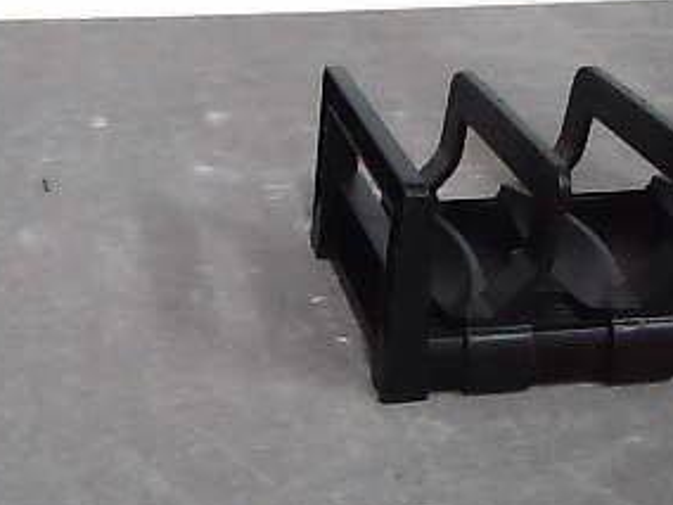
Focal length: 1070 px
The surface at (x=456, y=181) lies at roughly 0.543 meters from the camera.
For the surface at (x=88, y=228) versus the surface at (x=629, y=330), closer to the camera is the surface at (x=629, y=330).
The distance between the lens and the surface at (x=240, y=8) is 0.795 meters.
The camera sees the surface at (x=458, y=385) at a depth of 0.377 meters.
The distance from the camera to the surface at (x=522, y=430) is 0.360 meters.
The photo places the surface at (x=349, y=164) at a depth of 0.437 meters.
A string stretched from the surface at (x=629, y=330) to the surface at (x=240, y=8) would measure 0.488 meters.
